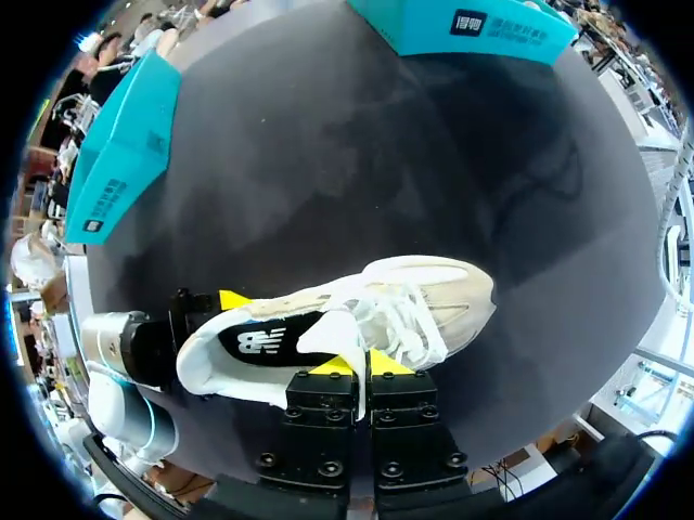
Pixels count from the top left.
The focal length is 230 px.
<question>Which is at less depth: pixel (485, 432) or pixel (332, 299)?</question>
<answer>In this photo, of pixel (485, 432) and pixel (332, 299), the one closer to the camera is pixel (332, 299).</answer>
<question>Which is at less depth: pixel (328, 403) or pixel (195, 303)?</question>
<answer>In this photo, of pixel (328, 403) and pixel (195, 303), the one closer to the camera is pixel (328, 403).</answer>
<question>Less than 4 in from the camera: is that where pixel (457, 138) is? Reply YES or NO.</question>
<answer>NO</answer>
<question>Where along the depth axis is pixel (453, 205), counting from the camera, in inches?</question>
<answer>The camera sees pixel (453, 205) at a depth of 8.8 in.</answer>
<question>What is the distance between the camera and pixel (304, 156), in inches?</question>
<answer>Relative to the camera, pixel (304, 156) sits at a depth of 9.3 in.</answer>
